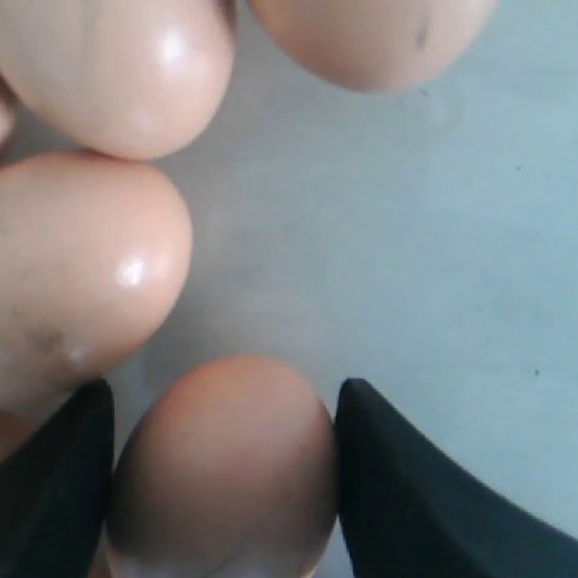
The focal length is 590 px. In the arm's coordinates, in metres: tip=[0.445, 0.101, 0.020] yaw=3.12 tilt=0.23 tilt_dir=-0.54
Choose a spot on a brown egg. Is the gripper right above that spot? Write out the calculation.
Brown egg: pixel (52, 267)
Spot straight below the gripper: (228, 421)
Offset right in the picture ≈ -0.022 m
Offset up in the picture ≈ 0.038 m
Picture right, in the arm's axes = (cos(yaw), sin(yaw)) = (cos(3.12), sin(3.12)) = (-1.000, 0.022)
Picture up, in the arm's axes = (-sin(yaw), cos(yaw)) = (-0.022, -1.000)
Move = offset right × picture right + offset up × picture up = -0.022 × (-1.000, 0.022) + 0.038 × (-0.022, -1.000) = (0.021, -0.038) m
Goal = tip + move = (0.445, 0.101) + (0.021, -0.038) = (0.466, 0.063) m
Length of the move = √(0.021² + (-0.038)²) = 0.043 m
Lined up (within 0.02 m)? 0.043 ≥ 0.02, so no
